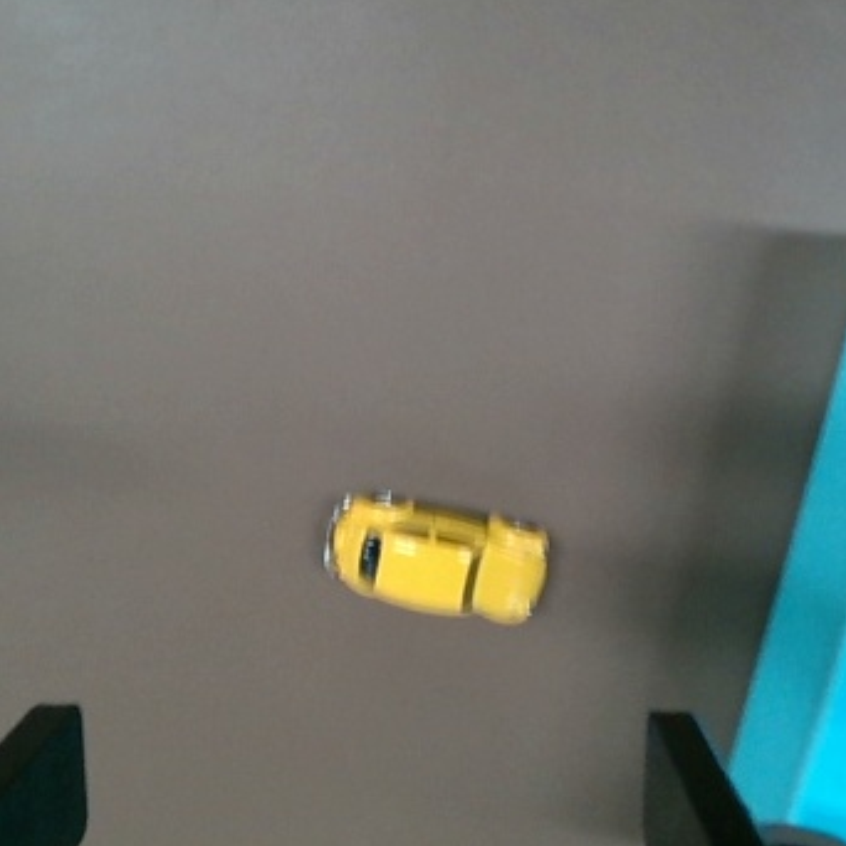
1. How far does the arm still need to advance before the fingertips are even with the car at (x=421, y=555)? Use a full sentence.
Only counting the approach direction, the car at (x=421, y=555) is forward of the fingertip plane by 28.3 cm.
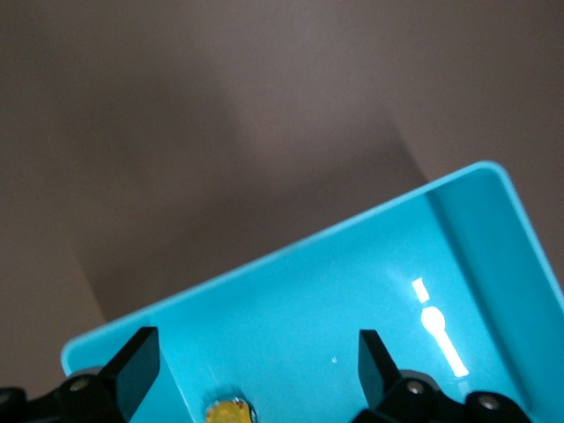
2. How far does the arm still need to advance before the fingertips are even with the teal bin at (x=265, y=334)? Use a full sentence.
Only counting the approach direction, the teal bin at (x=265, y=334) is forward of the fingertip plane by 15.4 cm.
